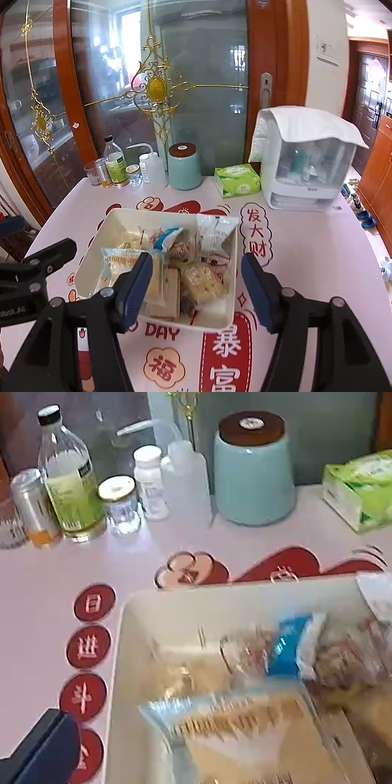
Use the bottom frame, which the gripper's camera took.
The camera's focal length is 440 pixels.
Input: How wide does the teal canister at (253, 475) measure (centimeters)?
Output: about 10.4 centimeters
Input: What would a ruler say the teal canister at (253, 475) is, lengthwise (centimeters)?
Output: about 16.1 centimeters
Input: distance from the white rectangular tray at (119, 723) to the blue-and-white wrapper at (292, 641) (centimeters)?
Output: about 17.2 centimeters
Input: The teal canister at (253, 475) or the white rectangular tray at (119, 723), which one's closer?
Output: the white rectangular tray
